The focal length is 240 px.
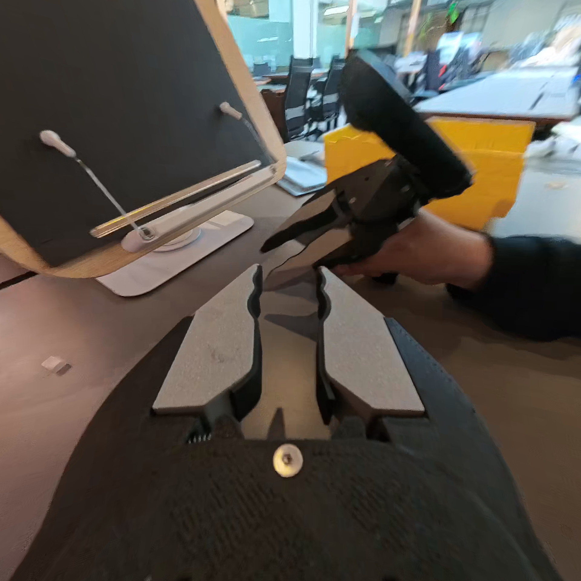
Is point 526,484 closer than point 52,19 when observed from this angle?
Yes

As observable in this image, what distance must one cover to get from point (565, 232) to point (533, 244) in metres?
0.232

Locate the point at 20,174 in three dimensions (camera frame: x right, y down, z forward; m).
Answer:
(-0.188, -0.081, 0.170)

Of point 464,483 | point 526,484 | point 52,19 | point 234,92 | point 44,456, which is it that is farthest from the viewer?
point 234,92

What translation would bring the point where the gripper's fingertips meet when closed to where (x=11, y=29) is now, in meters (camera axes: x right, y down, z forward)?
(-0.200, -0.172, 0.022)

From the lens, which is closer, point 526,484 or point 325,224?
point 526,484

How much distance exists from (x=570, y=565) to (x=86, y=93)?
1.453 ft

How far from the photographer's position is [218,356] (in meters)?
0.078

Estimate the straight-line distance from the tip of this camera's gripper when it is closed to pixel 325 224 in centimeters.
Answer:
11.5

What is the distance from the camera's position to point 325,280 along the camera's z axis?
0.384 feet

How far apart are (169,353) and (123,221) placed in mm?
184

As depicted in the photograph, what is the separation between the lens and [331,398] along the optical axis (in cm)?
7.2

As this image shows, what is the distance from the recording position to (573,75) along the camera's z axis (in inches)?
104.86

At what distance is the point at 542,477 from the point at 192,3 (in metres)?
0.541

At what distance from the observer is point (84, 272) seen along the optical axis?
0.191m

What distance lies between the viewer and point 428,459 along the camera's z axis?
0.054 meters

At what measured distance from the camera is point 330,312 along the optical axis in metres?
0.096

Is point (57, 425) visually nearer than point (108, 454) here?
No

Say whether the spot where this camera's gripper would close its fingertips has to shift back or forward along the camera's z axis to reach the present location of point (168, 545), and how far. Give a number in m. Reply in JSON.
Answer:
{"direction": "back", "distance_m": 0.113}

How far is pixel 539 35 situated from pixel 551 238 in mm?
7276

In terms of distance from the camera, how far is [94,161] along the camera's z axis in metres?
0.201

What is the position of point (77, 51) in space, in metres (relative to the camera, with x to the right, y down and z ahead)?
(-0.176, -0.197, 0.201)

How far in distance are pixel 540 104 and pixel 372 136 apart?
1.636 meters

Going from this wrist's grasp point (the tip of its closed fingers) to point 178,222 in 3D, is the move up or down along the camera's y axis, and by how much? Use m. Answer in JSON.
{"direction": "up", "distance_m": 0.049}

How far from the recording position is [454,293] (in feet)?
0.864

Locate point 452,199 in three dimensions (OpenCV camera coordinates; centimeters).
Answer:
(23.7, -13.3, 35.6)

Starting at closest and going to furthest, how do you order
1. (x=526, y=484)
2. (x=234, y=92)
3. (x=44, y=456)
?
(x=526, y=484) → (x=44, y=456) → (x=234, y=92)
